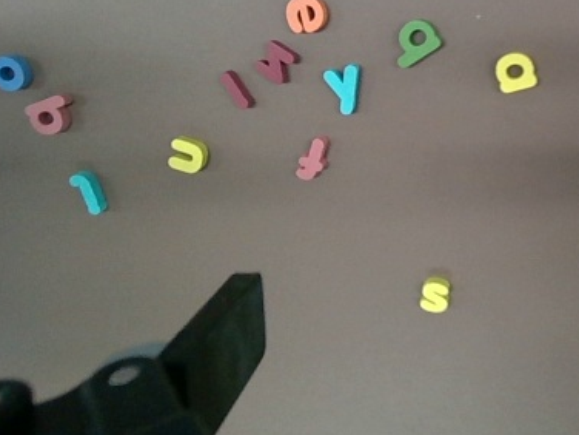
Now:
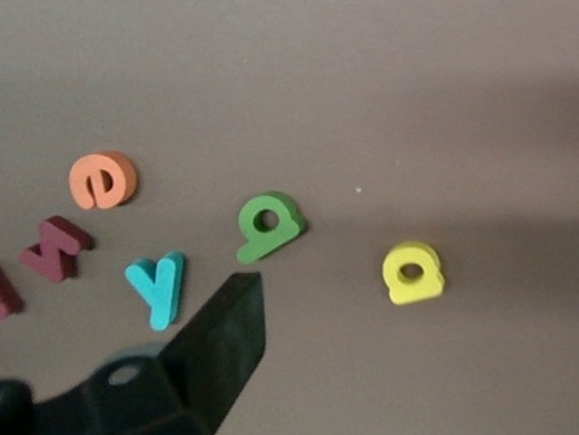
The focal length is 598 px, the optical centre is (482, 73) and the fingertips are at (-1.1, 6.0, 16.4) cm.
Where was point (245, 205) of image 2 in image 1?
[403, 27]
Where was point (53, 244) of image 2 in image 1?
[276, 57]
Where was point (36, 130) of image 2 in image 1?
out of view
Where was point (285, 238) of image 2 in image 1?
[430, 49]
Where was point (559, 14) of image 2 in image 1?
out of view
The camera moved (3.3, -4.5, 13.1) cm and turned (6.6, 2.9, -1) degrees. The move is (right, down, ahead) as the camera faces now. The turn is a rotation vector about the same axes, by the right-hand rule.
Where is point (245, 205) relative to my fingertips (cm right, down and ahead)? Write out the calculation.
Same point in image 1: (403, 27)
Lens distortion: small
Corrected for the turn = (403, 27) rotated by (-6.6, -2.9, 1) degrees = (372, 94)
Disparity in x = 372 − 245 = 127 px
Pixels from centre = 372 − 482 = -110 px
Depth = (focal length × move right − pixels from centre × move ahead) / disparity = (598 × 3.3 − (-110) × 13.1) / 127 = (1973.4 − (-1441)) / 127 = 3414.4 / 127 = 26.9 cm
Right of the camera ≈ -10.8 cm
Down from the camera ≈ 6.0 cm
From the fingertips = (right, down, depth) − fingertips = (-10.8, 6.0, 26.9) − (-1.1, 6.0, 16.4) = (-9.7, 0.0, 10.5) cm
Between the fingers? no
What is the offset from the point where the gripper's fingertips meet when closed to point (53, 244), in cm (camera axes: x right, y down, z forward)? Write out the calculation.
Same point in image 1: (276, 57)
Lens distortion: small
Corrected for the turn = (276, 57) rotated by (-6.6, -2.9, 1) degrees = (240, 122)
Disparity in x = 240 − 53 = 187 px
Pixels from centre = 240 − 482 = -242 px
Depth = (focal length × move right − pixels from centre × move ahead) / disparity = (598 × 3.3 − (-242) × 13.1) / 187 = (1973.4 − (-3170.2)) / 187 = 5143.6 / 187 = 27.5 cm
Right of the camera ≈ -20.0 cm
Down from the camera ≈ 8.0 cm
From the fingertips = (right, down, depth) − fingertips = (-20.0, 8.0, 27.5) − (-1.1, 6.0, 16.4) = (-18.9, 2.0, 11.1) cm
Between the fingers? no
